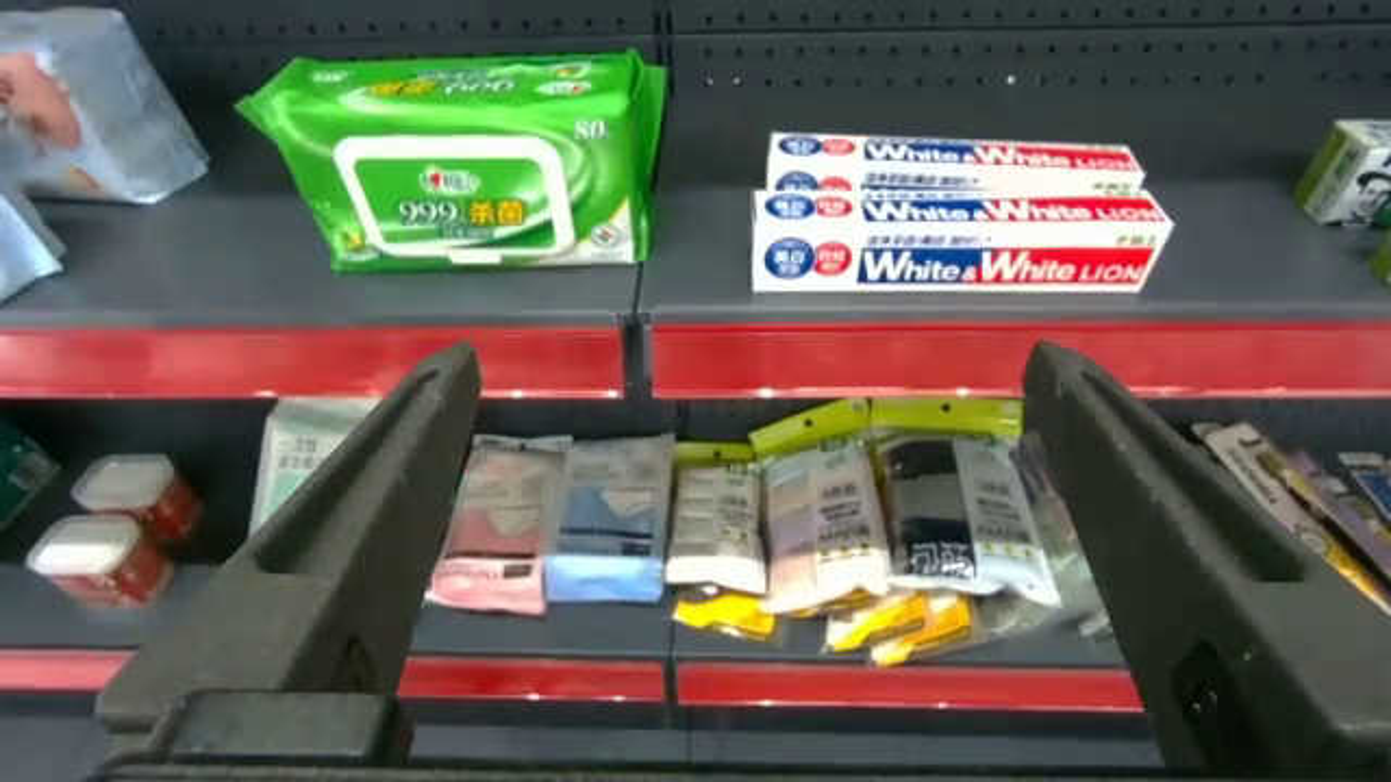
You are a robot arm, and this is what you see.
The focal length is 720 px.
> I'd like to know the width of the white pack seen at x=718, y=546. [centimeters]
9.0 centimeters.
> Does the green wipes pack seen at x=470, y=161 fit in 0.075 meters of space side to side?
No.
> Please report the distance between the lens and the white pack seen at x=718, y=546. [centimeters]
71.9 centimeters.
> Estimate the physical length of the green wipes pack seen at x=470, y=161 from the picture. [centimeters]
18.4 centimeters.
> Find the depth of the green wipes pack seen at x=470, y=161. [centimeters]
35.4 centimeters.
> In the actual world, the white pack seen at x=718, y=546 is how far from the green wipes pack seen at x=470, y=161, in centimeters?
47.4 centimeters.
